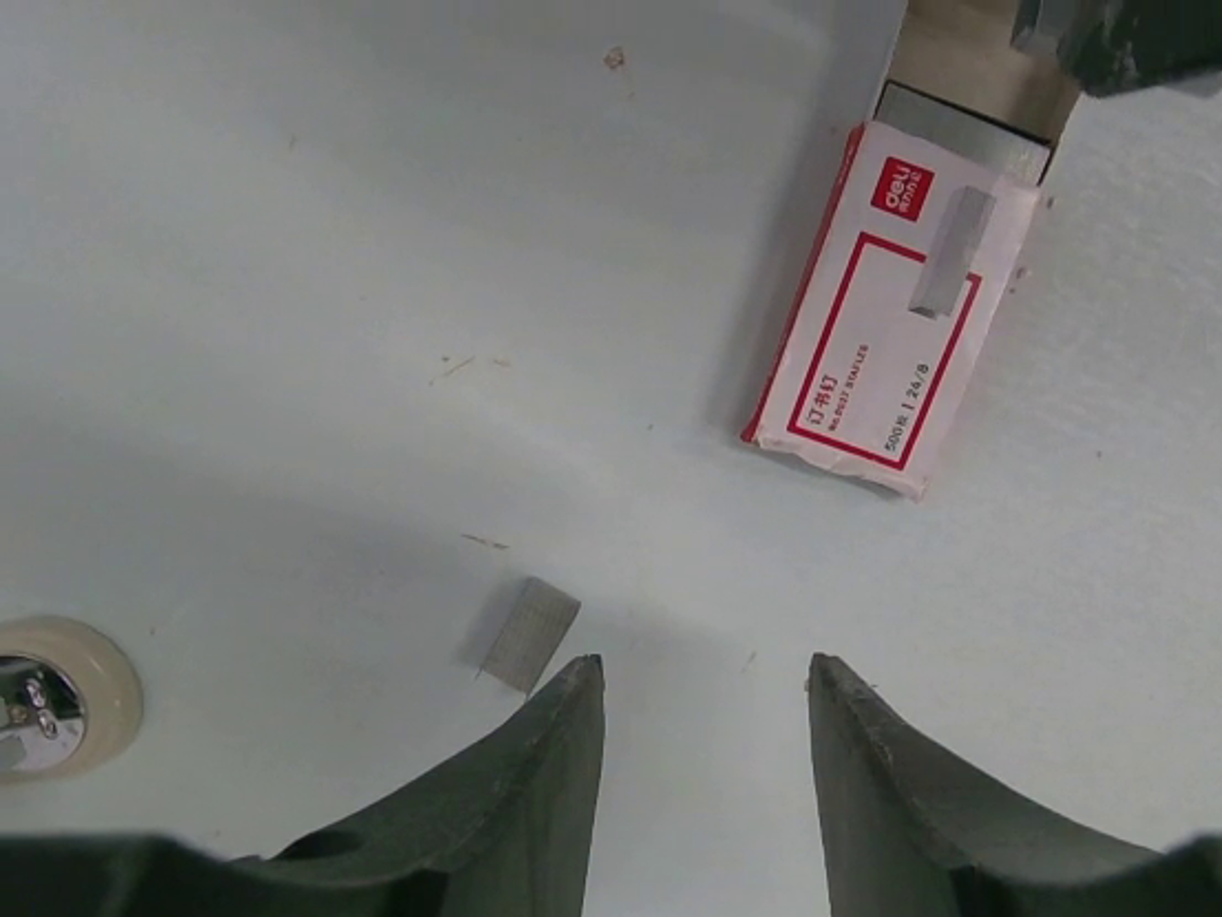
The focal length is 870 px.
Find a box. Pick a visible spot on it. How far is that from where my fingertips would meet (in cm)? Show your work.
Where the fingertips would meet: at (703, 640), depth: about 14.9 cm
Box: at (911, 270), depth: about 16.8 cm
Forward = object depth - fingertip depth = 16.8 - 14.9 = 1.9 cm
Right of the fingertips: about 4.0 cm
Down from the fingertips: about -7.0 cm
Distance = sqrt(forward^2 + right^2 + down^2) = sqrt(1.9^2 + 4.0^2 + (-7.0)^2) = 8.3 cm
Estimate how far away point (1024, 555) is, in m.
0.195
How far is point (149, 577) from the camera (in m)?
0.189
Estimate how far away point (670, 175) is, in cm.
17.2
